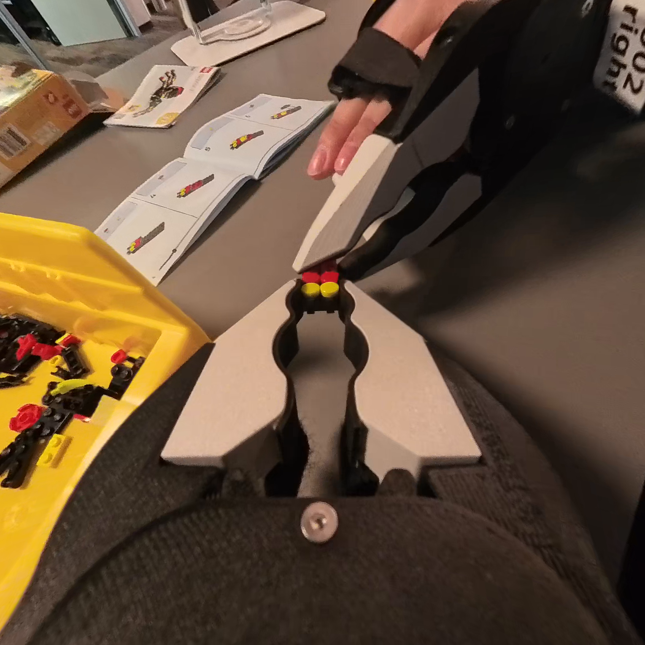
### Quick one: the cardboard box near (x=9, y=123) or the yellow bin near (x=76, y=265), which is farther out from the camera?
the cardboard box

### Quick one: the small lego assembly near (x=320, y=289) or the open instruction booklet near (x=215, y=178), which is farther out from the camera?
the open instruction booklet

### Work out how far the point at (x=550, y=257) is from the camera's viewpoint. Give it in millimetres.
about 187 mm

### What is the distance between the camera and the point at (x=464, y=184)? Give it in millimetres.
about 150 mm

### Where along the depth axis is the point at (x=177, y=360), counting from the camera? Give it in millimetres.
about 133 mm

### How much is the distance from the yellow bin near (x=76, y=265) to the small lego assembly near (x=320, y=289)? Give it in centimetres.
about 9.5 cm

